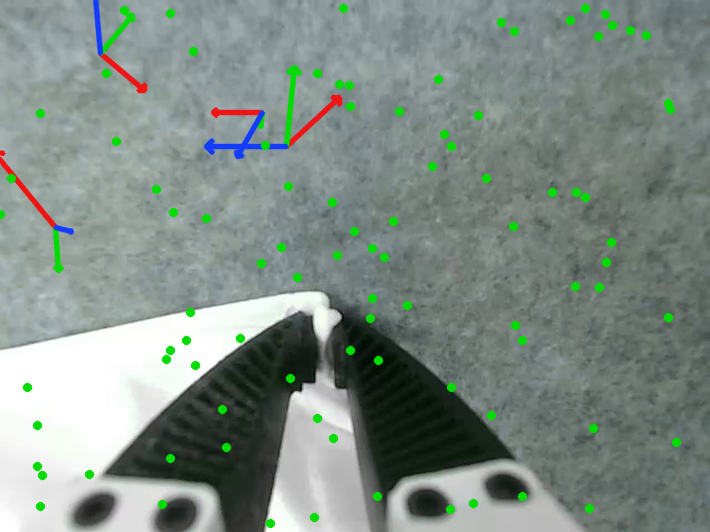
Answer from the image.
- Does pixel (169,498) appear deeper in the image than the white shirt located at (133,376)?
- no
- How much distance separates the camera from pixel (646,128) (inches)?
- 4.1 inches
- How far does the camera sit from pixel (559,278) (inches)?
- 4.6 inches
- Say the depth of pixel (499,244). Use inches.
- 4.5 inches
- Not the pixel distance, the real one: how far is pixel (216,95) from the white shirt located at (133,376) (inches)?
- 2.7 inches
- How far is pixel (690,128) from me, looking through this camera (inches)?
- 4.1 inches
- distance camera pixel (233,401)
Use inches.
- 3.8 inches
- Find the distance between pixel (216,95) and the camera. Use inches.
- 4.1 inches
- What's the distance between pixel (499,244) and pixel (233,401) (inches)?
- 2.6 inches
